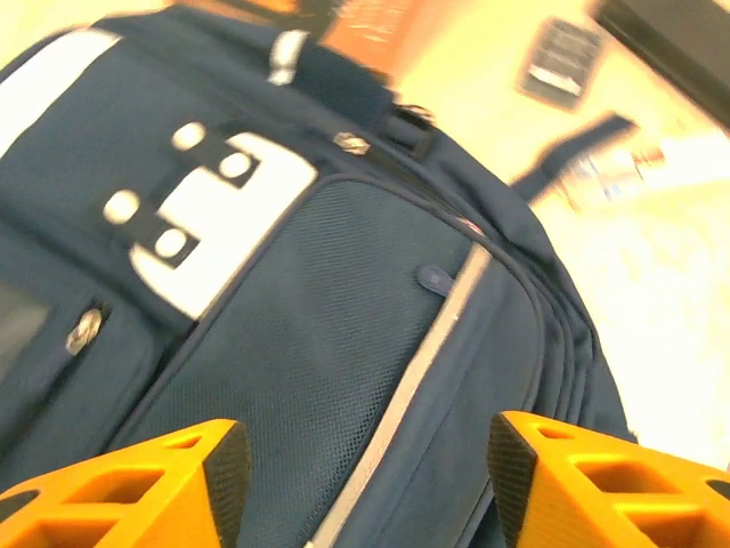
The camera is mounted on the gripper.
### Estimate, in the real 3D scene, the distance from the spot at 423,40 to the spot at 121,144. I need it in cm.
25.4 cm

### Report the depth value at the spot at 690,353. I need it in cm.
28.6 cm

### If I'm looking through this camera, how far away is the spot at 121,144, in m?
0.261 m

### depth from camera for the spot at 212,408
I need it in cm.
21.0 cm

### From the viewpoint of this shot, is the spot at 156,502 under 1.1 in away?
no

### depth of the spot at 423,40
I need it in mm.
373 mm

